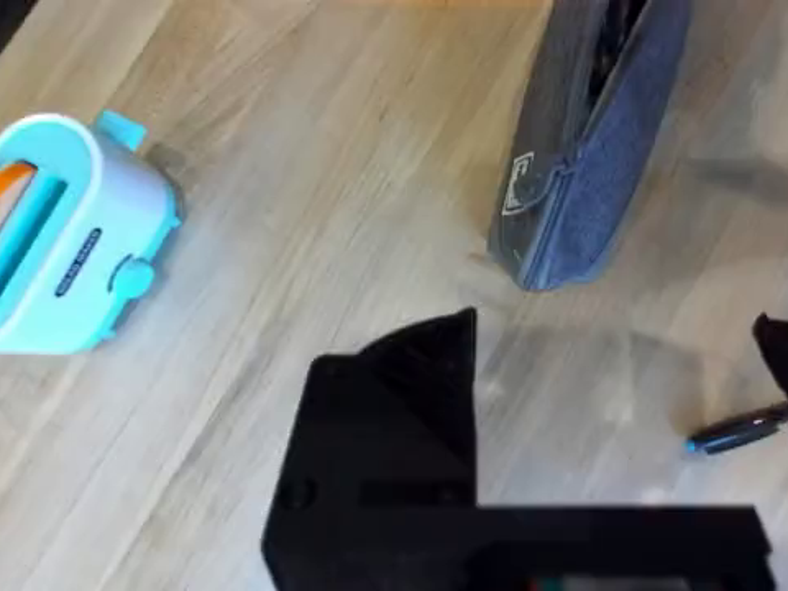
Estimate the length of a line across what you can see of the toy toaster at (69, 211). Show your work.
Physical span ~ 13.8 cm
Opposite edges: (69, 119), (69, 352)
Span in the image = 352 - 119 = 233 px
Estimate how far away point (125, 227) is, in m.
0.349
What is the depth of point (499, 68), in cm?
41.3
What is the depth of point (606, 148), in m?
0.330
